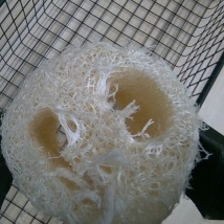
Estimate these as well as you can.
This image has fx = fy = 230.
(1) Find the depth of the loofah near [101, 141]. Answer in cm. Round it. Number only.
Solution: 7
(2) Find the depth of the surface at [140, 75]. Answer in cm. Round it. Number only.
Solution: 7
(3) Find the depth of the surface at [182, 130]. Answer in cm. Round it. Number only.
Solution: 7
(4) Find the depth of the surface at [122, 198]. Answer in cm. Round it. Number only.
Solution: 6
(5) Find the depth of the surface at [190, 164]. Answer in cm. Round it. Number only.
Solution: 7
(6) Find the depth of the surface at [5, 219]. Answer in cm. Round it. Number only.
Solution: 19
